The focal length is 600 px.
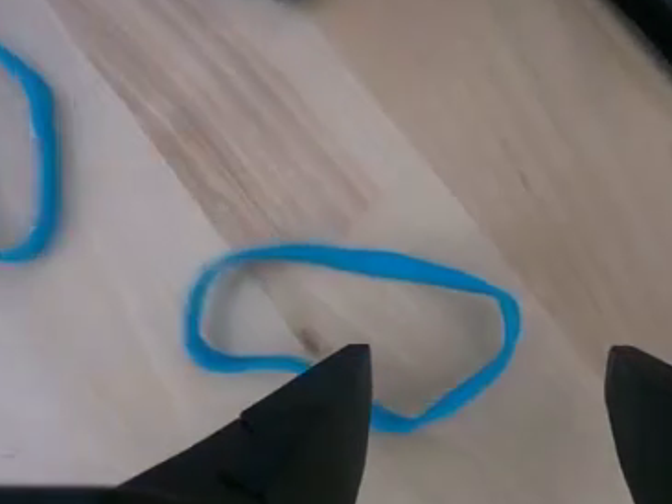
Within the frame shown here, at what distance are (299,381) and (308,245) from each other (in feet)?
0.17

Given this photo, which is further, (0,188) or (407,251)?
(0,188)

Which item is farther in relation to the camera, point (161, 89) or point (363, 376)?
point (161, 89)

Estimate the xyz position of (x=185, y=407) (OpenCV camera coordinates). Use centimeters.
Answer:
(-3.4, 3.6, 14.5)

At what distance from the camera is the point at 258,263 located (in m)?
0.14

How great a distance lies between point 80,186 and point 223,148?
38 mm

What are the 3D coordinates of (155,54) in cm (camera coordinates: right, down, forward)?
(-4.1, -4.6, 14.9)

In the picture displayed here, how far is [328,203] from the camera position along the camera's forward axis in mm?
135

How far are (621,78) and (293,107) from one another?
72 millimetres

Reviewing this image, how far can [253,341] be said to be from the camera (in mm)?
140

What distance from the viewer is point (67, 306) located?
0.506ft

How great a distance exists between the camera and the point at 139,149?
0.15m

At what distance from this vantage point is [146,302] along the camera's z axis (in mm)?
148

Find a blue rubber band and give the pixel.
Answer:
(354, 330)

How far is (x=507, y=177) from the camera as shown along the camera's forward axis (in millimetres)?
124

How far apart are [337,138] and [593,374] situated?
7.6 cm

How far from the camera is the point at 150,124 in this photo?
0.15m
